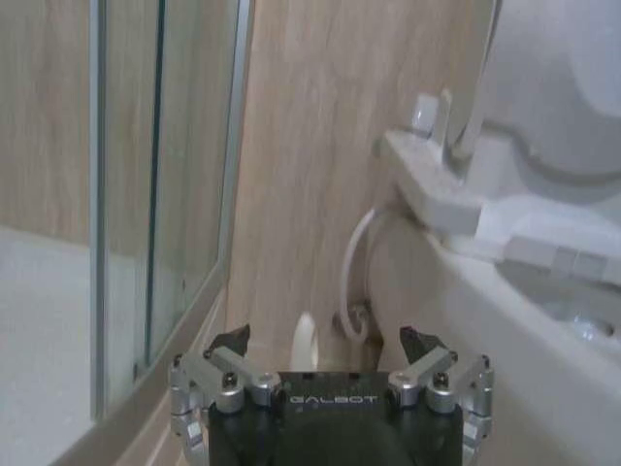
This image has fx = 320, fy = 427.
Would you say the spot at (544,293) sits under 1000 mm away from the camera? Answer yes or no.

Yes

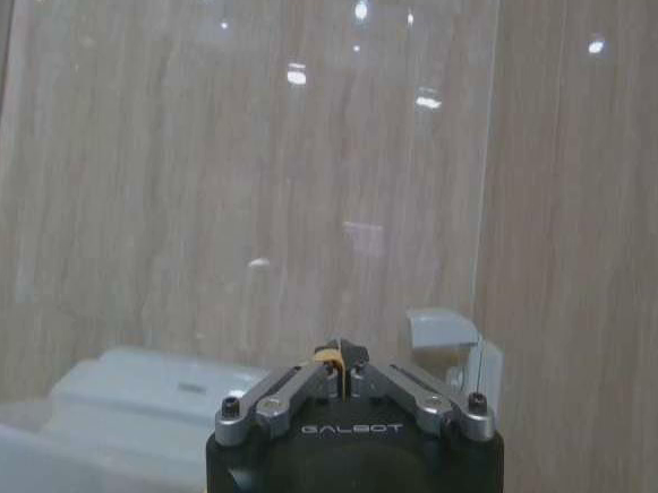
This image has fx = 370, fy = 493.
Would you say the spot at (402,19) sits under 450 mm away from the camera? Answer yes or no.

No

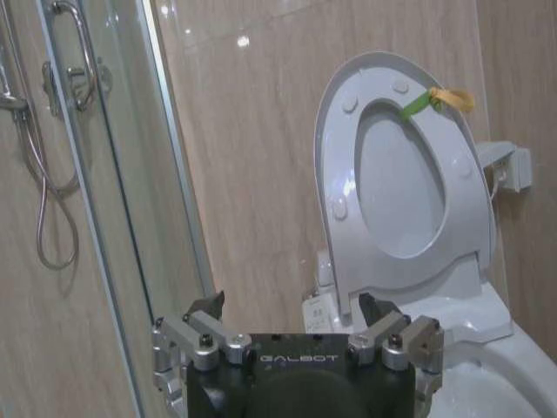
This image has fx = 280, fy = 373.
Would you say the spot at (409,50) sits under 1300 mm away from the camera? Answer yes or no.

Yes

